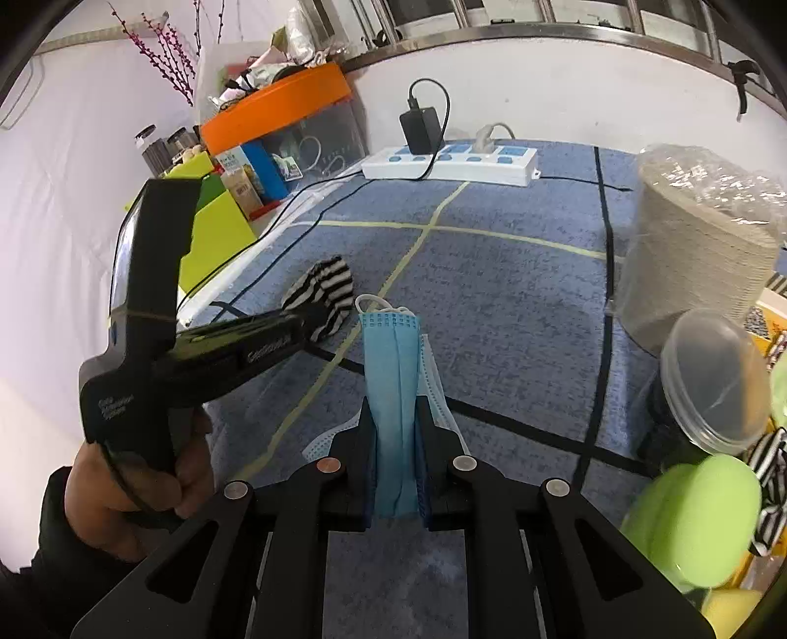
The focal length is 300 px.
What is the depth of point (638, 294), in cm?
12.6
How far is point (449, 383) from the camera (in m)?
0.171
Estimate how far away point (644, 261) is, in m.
0.111
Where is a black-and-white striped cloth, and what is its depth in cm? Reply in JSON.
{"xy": [326, 282], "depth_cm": 22.6}
